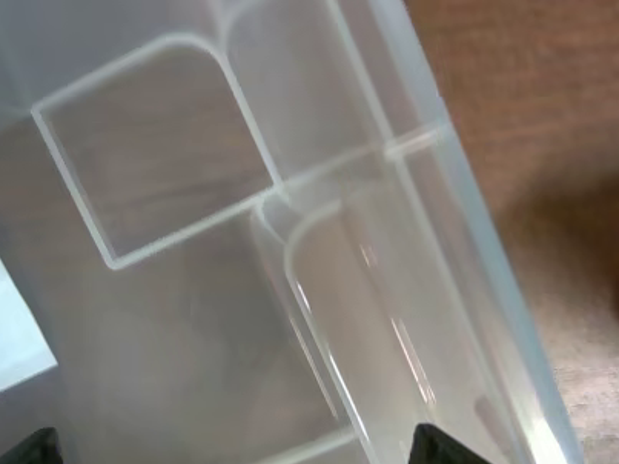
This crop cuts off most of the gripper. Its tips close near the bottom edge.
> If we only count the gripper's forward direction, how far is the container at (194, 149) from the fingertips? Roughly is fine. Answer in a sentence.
The approach depth from the fingertips to the container at (194, 149) is about 0.13 m.
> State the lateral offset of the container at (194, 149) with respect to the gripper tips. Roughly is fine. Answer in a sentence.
Relative to the jaws, the side-to-side position of the container at (194, 149) is 0.02 m left.
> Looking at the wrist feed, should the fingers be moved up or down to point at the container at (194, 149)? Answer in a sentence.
To point right at the container at (194, 149), the image-frame shift for the gripper is up.
